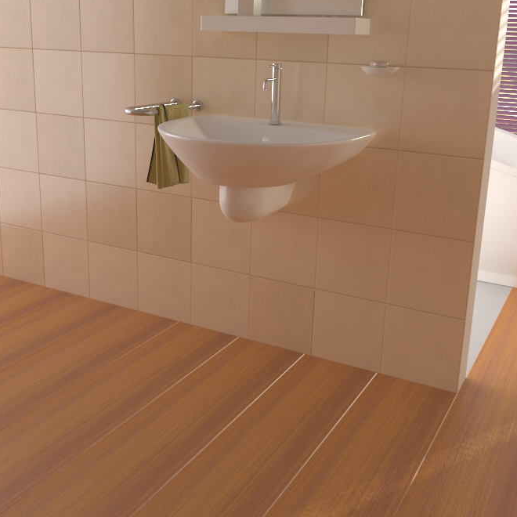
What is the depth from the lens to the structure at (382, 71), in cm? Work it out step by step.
Edges: (361, 68), (398, 69)
Real span across the line of sight ~ 11.8 cm
Span in the image = sqrt((398 - 361)**2 + (69 - 68)**2) = 37 px
Focal length ~ 690 px
Distance from the camera = focal length * real span / span in the image = 690 * 11.8 / 37 = 220.1 cm
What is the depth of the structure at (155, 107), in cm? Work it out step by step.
Edges: (124, 111), (202, 102)
Real span across the line of sight ~ 27.6 cm
Span in the image = sqrt((202 - 124)**2 + (111 - 102)**2) = 79 px
Distance from the camera = focal length * real span / span in the image = 690 * 27.6 / 79 = 241.1 cm
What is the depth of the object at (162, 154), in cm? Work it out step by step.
Edges: (168, 104), (168, 186)
Real span across the line of sight ~ 29.3 cm
Span in the image = 186 - 104 = 82 px
Distance from the camera = focal length * real span / span in the image = 690 * 29.3 / 82 = 246.5 cm
